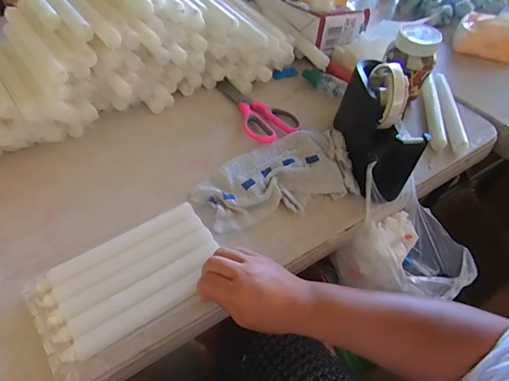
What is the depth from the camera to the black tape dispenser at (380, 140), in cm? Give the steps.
Edges: (357, 64), (401, 191)
True span across the view: about 18.1 cm
Apparent span = sqrt((401 - 357)^2 + (191 - 64)^2) = 134 px
Focal length: about 350 px
Depth = focal length * true span / apparent span = 350 * 18.1 / 134 = 47.3 cm
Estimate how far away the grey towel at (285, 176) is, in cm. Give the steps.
Edges: (190, 204), (347, 157)
True span across the view: about 23.0 cm
Apparent span = sqrt((347 - 190)^2 + (204 - 157)^2) = 164 px
Depth = focal length * true span / apparent span = 350 * 23.0 / 164 = 49.1 cm
